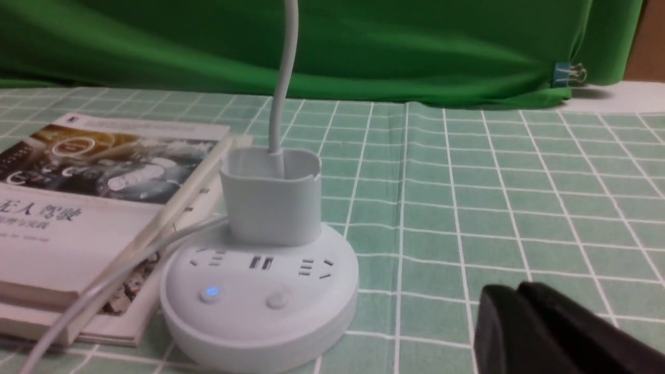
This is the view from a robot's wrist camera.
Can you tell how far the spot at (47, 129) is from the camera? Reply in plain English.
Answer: The spot at (47, 129) sits about 48.0 centimetres away.
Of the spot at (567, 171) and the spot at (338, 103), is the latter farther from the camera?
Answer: Yes.
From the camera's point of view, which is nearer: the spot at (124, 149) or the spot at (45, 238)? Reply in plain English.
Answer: The nearer one is the spot at (45, 238).
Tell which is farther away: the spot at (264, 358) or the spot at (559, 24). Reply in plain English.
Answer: The spot at (559, 24), it's more distant.
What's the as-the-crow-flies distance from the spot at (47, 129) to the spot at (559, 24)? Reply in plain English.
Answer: It comes to 58.5 centimetres.
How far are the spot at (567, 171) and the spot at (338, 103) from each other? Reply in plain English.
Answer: Around 29.4 centimetres, point to point.
